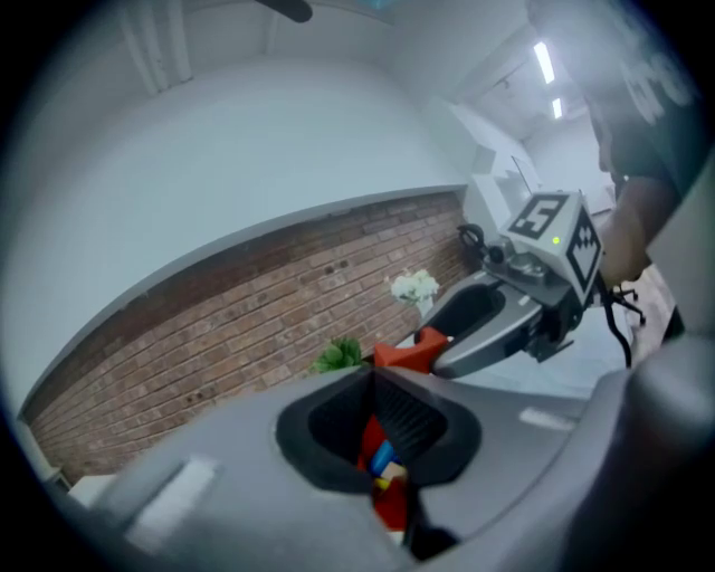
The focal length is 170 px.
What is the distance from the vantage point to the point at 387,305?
2.573 ft

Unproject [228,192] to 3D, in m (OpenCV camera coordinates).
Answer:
(-0.475, -0.325, 0.460)

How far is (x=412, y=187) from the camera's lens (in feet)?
2.521

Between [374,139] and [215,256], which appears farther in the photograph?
[374,139]

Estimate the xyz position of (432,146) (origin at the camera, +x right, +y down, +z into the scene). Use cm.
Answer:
(47.8, -93.9, 91.0)

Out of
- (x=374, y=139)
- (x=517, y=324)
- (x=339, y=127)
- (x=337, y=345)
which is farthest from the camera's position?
(x=374, y=139)

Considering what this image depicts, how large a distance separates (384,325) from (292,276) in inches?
18.20

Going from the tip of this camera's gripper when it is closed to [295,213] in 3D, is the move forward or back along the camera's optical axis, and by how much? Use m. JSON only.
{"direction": "forward", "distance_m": 0.453}

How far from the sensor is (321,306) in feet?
2.212

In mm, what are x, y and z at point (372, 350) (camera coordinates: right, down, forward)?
(45, 297, 730)

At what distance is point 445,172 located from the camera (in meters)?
0.907

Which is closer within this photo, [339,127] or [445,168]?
[339,127]

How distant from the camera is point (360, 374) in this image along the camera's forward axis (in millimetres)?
96

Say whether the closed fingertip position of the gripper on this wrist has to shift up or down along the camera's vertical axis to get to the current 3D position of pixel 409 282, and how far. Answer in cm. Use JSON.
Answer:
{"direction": "up", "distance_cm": 6.1}

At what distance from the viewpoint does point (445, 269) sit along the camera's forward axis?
3.155ft

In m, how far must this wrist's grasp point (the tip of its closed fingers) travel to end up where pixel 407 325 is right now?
0.750

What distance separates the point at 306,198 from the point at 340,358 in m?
0.550

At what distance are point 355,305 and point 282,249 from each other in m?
0.389

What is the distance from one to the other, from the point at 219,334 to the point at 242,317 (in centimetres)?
11.7

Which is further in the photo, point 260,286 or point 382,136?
point 382,136

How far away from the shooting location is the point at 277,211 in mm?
523

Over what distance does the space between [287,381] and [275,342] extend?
16.6cm

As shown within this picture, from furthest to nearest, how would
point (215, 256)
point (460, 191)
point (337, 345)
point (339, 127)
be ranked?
point (460, 191)
point (339, 127)
point (215, 256)
point (337, 345)

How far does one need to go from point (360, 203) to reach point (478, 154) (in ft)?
3.229

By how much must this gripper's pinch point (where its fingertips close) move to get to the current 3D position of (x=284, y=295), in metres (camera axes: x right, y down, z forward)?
(-0.315, -0.010, 0.515)

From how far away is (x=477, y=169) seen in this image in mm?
957

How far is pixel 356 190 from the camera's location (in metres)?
0.646
